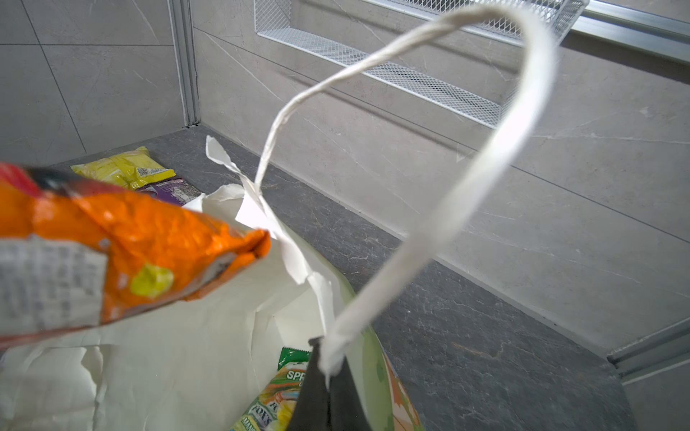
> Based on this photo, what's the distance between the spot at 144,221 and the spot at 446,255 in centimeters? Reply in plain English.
The direct distance between the spot at 144,221 and the spot at 446,255 works out to 59.5 cm.
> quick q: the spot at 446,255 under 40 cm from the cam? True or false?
false
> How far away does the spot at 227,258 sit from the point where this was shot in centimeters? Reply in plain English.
The photo places the spot at 227,258 at a depth of 8.4 cm.
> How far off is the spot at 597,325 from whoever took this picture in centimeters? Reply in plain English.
The camera depth at the spot at 597,325 is 46.8 cm.
